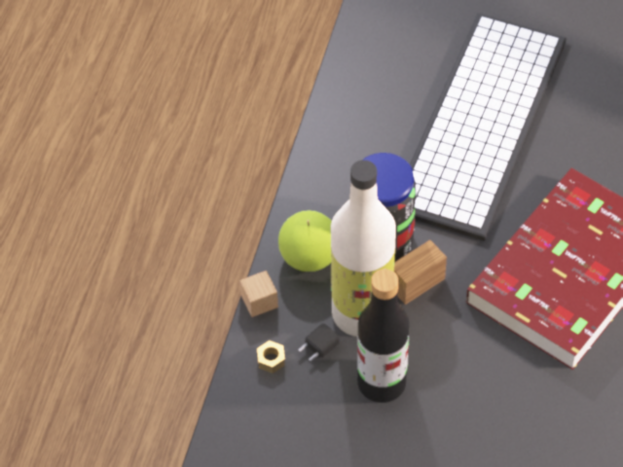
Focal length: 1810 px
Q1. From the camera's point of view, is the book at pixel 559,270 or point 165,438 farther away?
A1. That's point 165,438.

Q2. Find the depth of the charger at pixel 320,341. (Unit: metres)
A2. Roughly 2.25 m from the viewpoint.

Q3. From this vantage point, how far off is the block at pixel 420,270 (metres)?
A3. Maybe 2.26 m.

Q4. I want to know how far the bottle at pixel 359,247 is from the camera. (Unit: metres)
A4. The camera is 2.11 m from the bottle at pixel 359,247.

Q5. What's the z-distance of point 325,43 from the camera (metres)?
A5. 3.39 m or so.

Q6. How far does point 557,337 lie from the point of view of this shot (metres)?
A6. Maybe 2.23 m.

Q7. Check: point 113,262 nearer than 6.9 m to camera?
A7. yep

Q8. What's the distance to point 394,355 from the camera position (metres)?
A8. 2.13 m or so.

